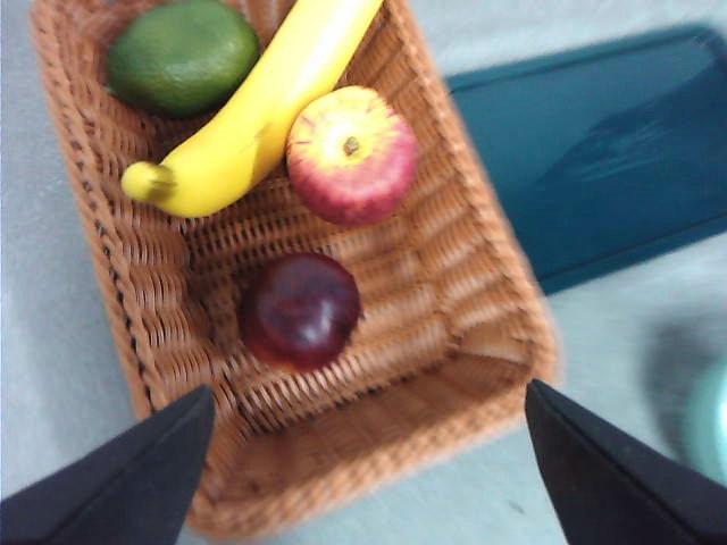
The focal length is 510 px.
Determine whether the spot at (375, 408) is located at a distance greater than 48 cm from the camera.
No.
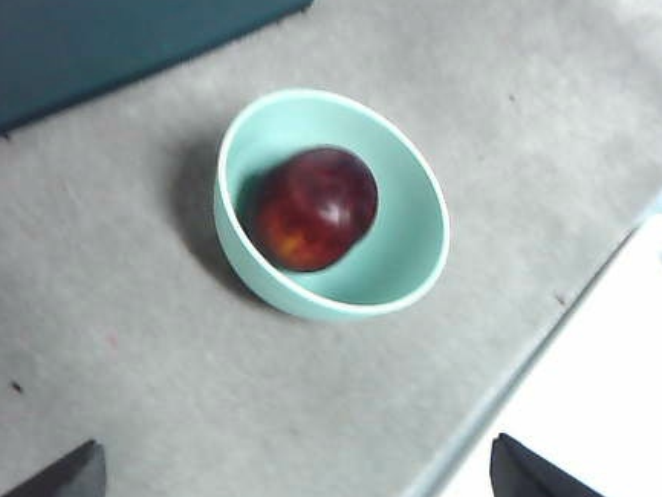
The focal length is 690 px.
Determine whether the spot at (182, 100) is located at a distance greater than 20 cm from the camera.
Yes.
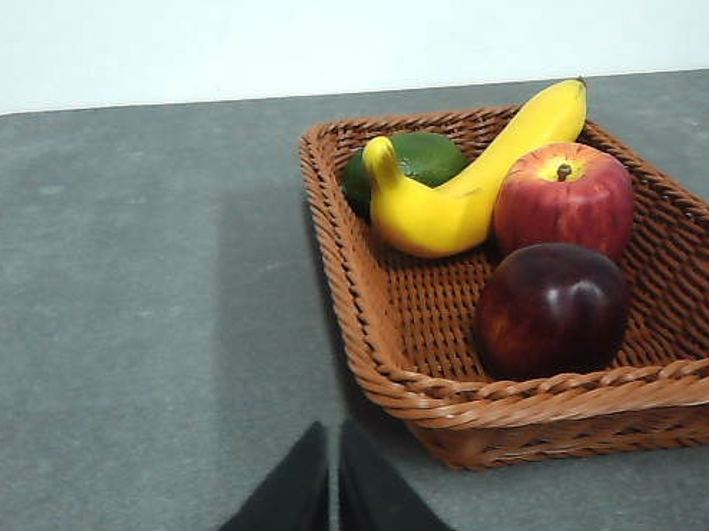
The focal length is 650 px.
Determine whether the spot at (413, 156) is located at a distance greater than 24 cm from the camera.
Yes.
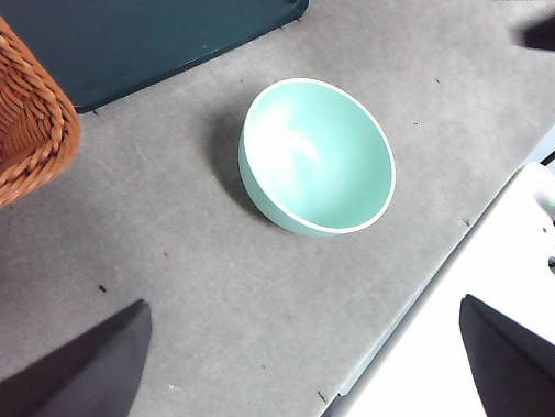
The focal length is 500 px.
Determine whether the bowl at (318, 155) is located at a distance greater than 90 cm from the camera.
No.
